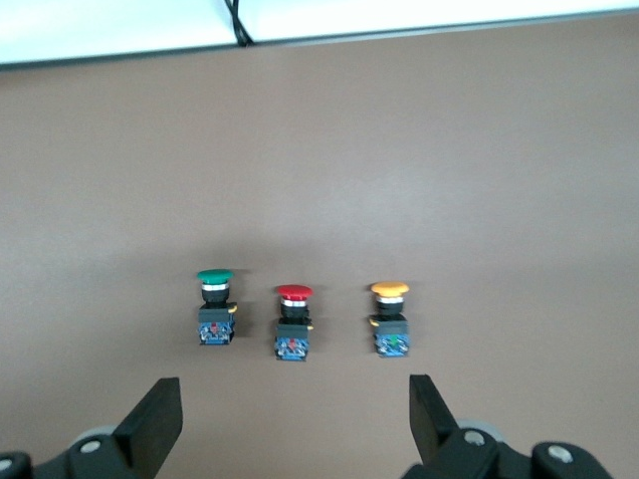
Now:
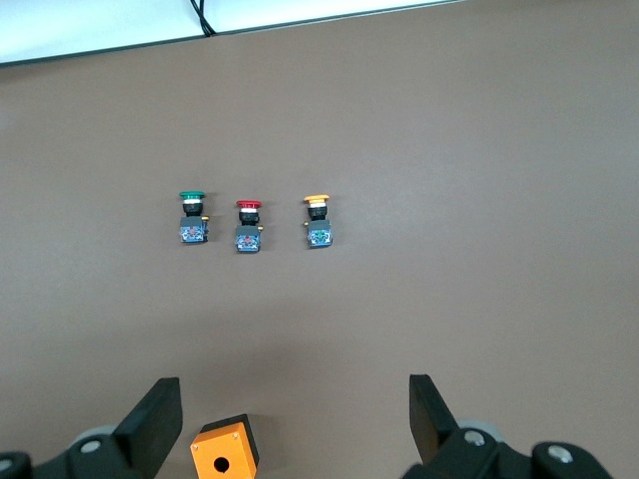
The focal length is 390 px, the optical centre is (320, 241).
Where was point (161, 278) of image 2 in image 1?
hidden
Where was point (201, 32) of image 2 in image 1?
[234, 39]
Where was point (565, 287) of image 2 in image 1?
out of view
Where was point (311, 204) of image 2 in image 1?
[383, 298]
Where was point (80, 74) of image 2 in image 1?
[57, 93]
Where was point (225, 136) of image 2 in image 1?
[262, 191]
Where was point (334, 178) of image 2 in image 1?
[411, 256]
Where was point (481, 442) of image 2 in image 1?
on the gripper
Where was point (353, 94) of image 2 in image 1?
[442, 141]
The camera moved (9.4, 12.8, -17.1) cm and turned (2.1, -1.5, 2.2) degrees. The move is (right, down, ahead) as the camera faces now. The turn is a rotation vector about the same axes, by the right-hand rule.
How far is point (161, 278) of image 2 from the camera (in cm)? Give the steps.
Same point in image 1: hidden, so can't triangulate
Depth by eye ≈ 60.7 cm
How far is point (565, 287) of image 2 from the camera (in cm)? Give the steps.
Same point in image 1: out of view, so can't triangulate
Depth by eye ≈ 60.4 cm
